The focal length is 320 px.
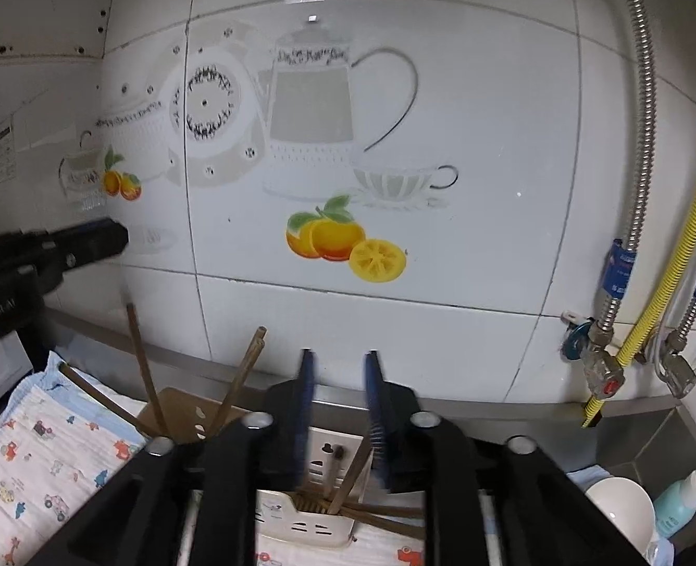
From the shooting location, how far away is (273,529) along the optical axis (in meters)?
0.233

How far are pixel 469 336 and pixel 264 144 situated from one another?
0.792 ft

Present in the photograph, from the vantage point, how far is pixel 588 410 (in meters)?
0.273

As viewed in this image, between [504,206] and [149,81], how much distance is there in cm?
33.4

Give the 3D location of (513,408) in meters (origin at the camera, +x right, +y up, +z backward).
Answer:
(0.181, -0.136, -0.296)

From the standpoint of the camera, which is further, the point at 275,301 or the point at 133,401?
the point at 133,401

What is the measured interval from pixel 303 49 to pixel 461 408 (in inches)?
14.14

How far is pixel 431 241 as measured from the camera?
245 mm

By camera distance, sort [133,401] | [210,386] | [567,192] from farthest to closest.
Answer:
[133,401]
[210,386]
[567,192]

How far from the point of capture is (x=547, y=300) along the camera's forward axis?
0.814 ft

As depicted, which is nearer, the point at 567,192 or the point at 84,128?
the point at 567,192

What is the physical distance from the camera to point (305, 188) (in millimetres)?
244

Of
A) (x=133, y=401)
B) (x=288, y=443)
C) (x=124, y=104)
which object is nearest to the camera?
(x=288, y=443)

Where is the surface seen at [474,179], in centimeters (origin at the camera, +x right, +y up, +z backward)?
(9.6, 7.7, -21.9)

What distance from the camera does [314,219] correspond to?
253 mm

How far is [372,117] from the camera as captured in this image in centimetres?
21.2

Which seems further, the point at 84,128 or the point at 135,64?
the point at 84,128

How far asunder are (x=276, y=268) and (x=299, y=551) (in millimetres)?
289

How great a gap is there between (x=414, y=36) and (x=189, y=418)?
14.97 inches

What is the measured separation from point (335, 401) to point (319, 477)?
82 mm

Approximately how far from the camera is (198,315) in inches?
12.52

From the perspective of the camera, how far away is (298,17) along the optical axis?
182 millimetres

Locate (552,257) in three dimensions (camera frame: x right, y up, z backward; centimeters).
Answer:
(17.3, 2.1, -23.1)
